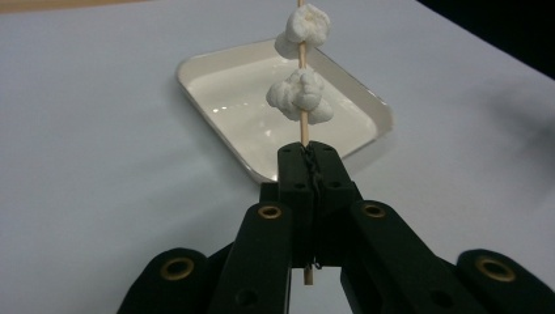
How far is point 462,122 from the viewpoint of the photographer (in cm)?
29.8

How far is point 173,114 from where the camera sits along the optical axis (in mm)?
226

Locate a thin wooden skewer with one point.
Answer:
(304, 131)

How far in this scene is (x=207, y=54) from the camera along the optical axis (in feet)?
0.828

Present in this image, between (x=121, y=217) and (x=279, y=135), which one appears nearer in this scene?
(x=121, y=217)

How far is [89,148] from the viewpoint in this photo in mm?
192

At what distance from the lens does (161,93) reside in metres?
0.238

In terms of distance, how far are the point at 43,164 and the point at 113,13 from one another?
0.653ft

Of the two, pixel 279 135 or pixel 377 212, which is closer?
pixel 377 212

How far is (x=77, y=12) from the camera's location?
288mm

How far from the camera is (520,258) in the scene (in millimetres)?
204

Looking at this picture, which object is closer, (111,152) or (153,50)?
(111,152)

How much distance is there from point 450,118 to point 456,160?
2.46 inches

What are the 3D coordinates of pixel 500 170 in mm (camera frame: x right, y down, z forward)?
(206, 12, 261)

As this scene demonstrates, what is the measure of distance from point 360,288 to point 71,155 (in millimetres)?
200

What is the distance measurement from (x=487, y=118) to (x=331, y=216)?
32.6 centimetres

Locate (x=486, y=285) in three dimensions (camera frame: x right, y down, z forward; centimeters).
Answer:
(3.7, 2.3, 5.0)

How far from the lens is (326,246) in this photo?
0.078 meters
